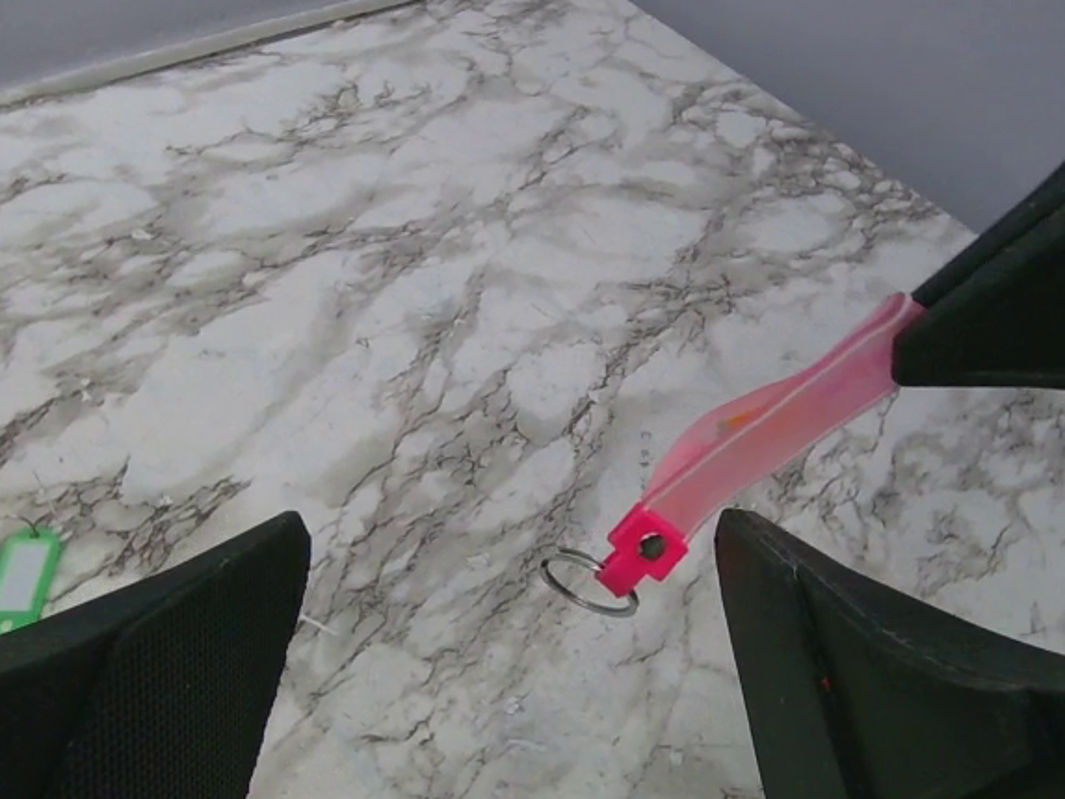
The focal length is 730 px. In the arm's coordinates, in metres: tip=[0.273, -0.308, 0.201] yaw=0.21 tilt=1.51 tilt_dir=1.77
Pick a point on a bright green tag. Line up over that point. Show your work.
Bright green tag: pixel (26, 562)
Where the gripper would land: (447, 750)
Offset right in the image ~ -0.183 m
Offset up in the image ~ 0.067 m
Image right, in the arm's axes = (cos(yaw), sin(yaw)) = (cos(0.21), sin(0.21)) = (0.978, 0.208)
Image up, in the arm's axes = (-sin(yaw), cos(yaw)) = (-0.208, 0.978)
Move = offset right * image right + offset up * image up = -0.183 * (0.978, 0.208) + 0.067 * (-0.208, 0.978) = (-0.193, 0.027) m
New position = tip + move = (0.273, -0.308) + (-0.193, 0.027) = (0.080, -0.281) m
Distance to move = sqrt((-0.193)**2 + 0.027**2) = 0.195 m
Lined up before the move (within 0.02 m)? 0.195 >= 0.02, so no
